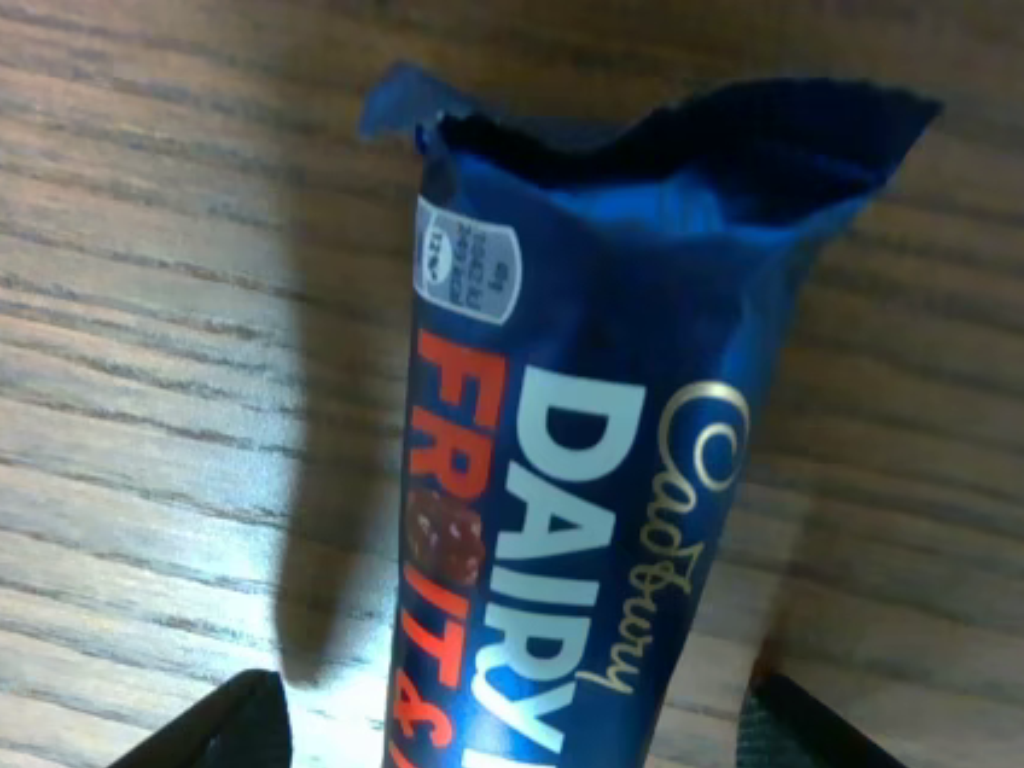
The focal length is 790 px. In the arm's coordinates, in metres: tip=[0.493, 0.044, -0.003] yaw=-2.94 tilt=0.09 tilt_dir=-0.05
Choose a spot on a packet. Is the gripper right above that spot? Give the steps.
Packet: at (614, 242)
Spot straight below the gripper: (498, 713)
Offset right in the picture ≈ 0.009 m
Offset up in the picture ≈ 0.060 m
Picture right, in the arm's axes = (cos(yaw), sin(yaw)) = (cos(-2.94), sin(-2.94)) = (-0.980, -0.200)
Picture up, in the arm's axes = (-sin(yaw), cos(yaw)) = (0.200, -0.980)
Move = offset right × picture right + offset up × picture up = 0.009 × (-0.980, -0.200) + 0.060 × (0.200, -0.980) = (0.003, -0.061) m
New position = tip + move = (0.493, 0.044) + (0.003, -0.061) = (0.496, -0.017) m
Length of the move = √(0.003² + (-0.061)²) = 0.061 m
Lined up (within 0.02 m)? 0.061 ≥ 0.02, so no
